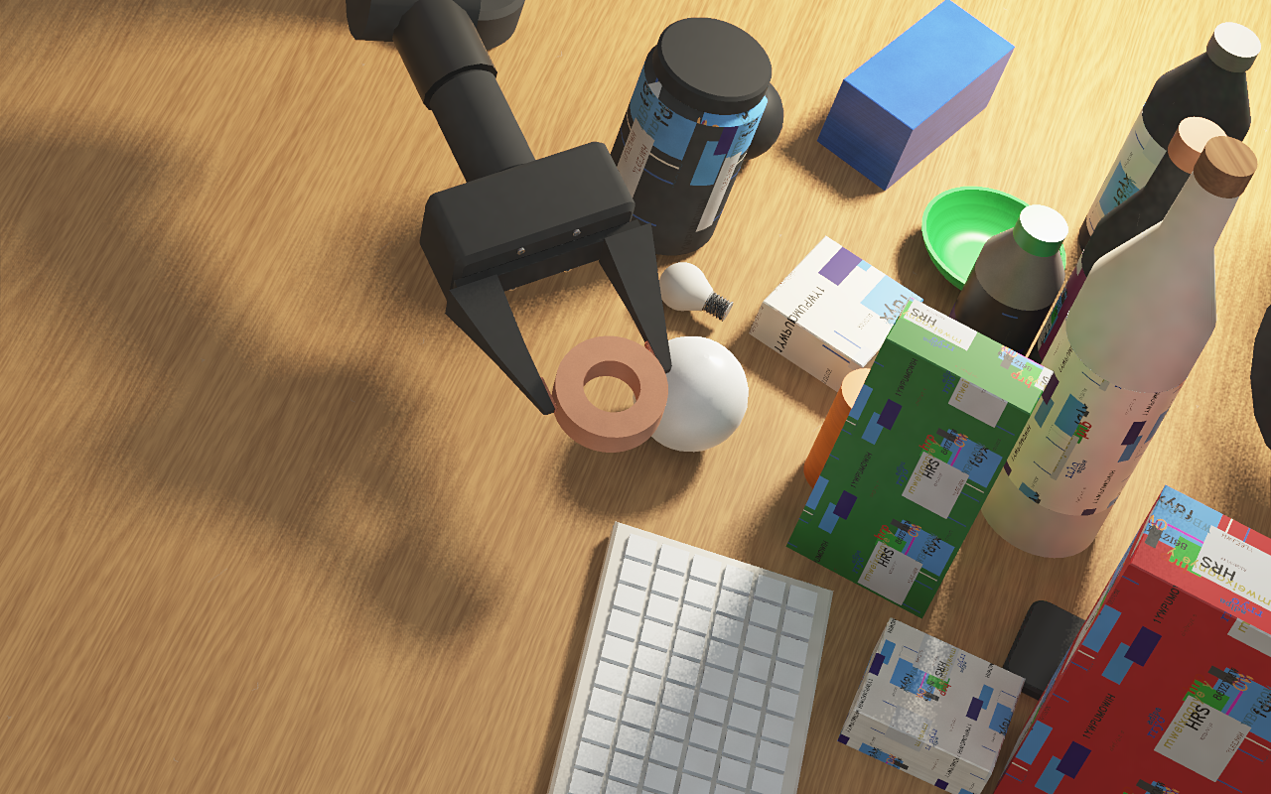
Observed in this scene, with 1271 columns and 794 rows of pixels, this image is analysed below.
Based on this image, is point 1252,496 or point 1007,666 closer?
point 1007,666

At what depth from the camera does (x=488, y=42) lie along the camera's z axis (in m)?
2.280

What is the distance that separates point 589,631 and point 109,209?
389 mm

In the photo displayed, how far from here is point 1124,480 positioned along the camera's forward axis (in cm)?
210.0

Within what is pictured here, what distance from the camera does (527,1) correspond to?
2332 millimetres

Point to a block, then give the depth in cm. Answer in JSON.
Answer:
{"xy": [915, 93], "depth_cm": 228.7}

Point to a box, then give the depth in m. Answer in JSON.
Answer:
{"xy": [830, 314], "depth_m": 2.175}

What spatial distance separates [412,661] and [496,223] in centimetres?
25.0

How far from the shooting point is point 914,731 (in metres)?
1.979

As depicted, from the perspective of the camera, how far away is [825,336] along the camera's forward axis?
2.161 metres

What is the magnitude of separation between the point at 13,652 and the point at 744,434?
47.0 cm

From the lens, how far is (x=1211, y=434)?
2.239m

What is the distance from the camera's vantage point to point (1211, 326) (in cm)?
201.6

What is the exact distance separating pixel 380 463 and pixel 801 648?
0.258m

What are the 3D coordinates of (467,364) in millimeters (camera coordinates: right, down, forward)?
(-98, -19, 2110)

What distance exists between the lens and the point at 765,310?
85.42 inches

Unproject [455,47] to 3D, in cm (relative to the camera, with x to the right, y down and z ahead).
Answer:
(-10.3, -19.9, 207.1)

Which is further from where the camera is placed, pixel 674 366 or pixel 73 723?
pixel 674 366

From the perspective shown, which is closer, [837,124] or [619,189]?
[619,189]
